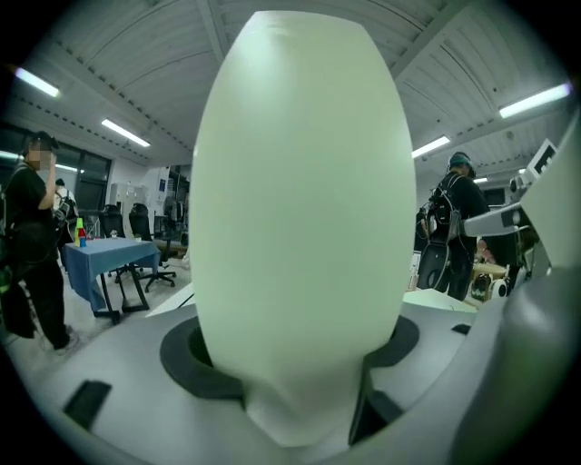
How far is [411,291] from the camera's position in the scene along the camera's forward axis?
35.5 cm

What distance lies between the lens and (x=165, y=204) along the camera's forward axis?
3868 mm

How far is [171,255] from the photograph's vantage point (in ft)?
5.250
